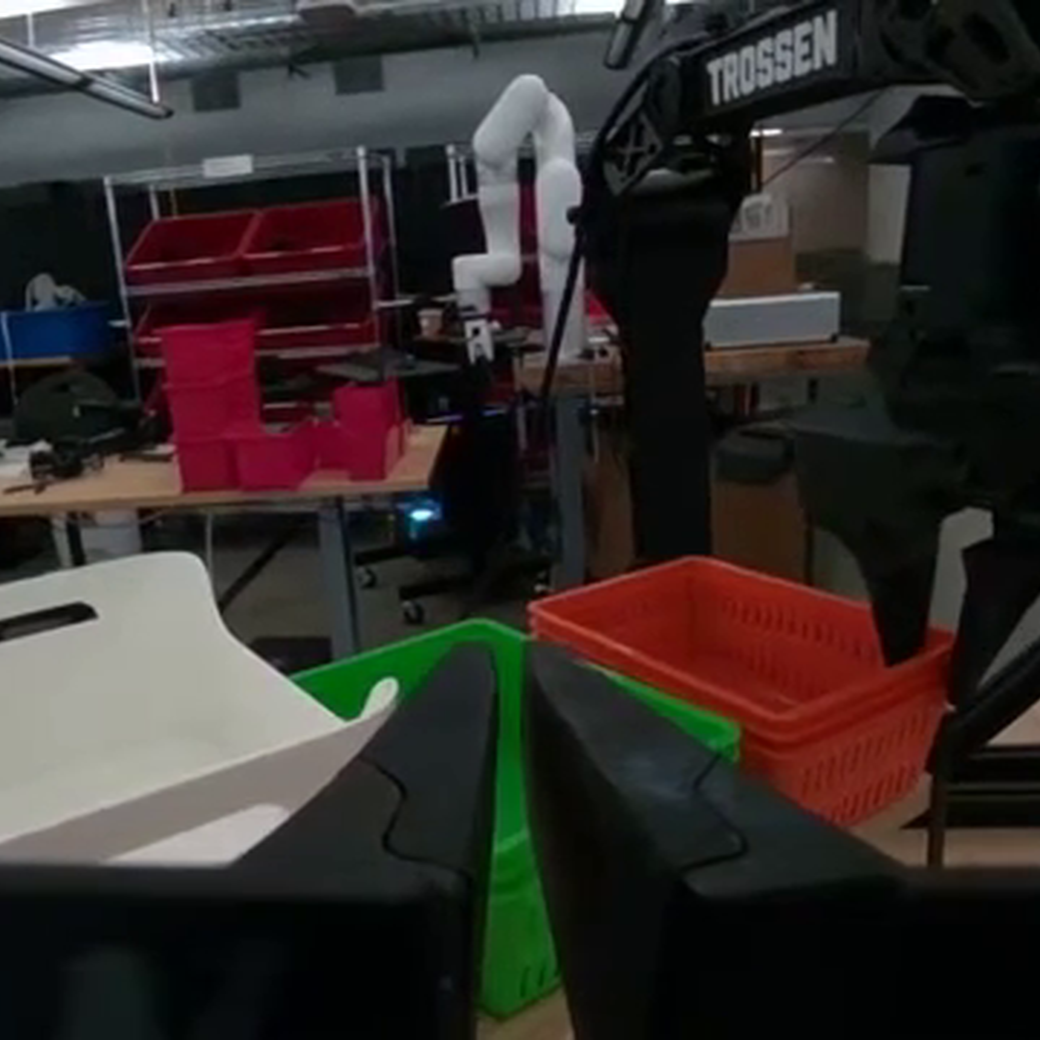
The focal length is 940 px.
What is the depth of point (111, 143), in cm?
486.3
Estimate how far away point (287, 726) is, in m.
0.319
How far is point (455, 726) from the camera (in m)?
0.081
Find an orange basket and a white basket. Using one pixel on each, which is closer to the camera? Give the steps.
Orange basket: at (746, 639), depth ~ 46.6 cm
White basket: at (96, 741), depth ~ 37.7 cm
Comparison: 37.7 < 46.6
Closer: white basket
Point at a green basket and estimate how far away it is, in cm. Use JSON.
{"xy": [521, 980], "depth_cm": 29.1}
